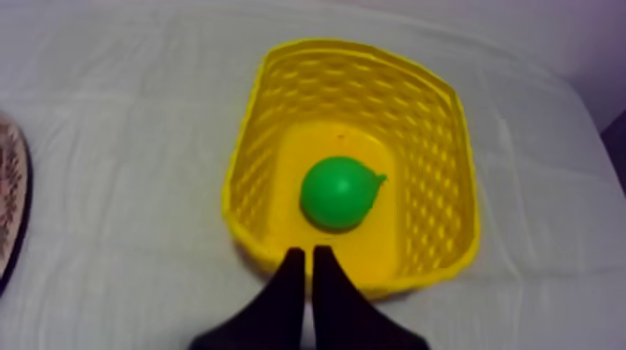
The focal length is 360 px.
- Tell me the distance between the camera and the point at (206, 112). Report lengths in m. Roughly is fine.
- about 0.36 m
- Along the camera's viewing axis, how much farther is the point at (205, 131) than the point at (187, 214)? Report lengths in m. Roughly is fine.
- about 0.05 m
- How far away does the point at (70, 158) sit from the point where this was shot? Report lengths in m. Roughly is fine.
- about 0.30 m
- please estimate depth for the point at (529, 30)
Report lengths in m. Roughly is fine.
- about 0.49 m
- Tell me how far it is between the point at (529, 30) and the point at (362, 17). Report lengths in m. Roughly is fine.
- about 0.28 m
- camera-to-point at (362, 17) minus camera-to-point at (13, 200)? Report lengths in m. Roughly is fine.
- about 0.25 m
